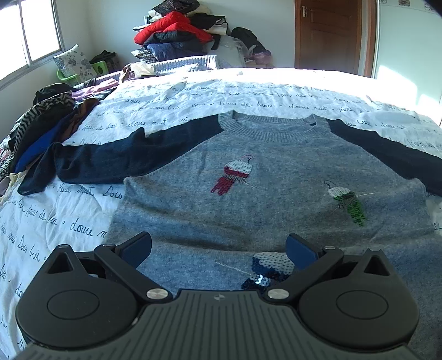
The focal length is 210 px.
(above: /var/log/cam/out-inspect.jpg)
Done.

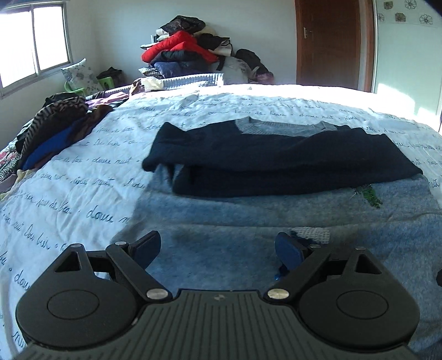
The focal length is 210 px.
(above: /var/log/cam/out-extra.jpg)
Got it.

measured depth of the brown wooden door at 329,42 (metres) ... 1.805
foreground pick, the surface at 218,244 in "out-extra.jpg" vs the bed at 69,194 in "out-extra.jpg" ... surface at 218,244 in "out-extra.jpg"
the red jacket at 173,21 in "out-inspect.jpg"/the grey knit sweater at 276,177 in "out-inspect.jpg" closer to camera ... grey knit sweater
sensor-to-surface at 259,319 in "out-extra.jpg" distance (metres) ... 0.049
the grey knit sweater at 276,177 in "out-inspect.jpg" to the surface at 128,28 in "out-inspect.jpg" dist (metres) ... 2.811
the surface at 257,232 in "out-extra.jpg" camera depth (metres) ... 0.165
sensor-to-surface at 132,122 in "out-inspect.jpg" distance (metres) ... 0.421
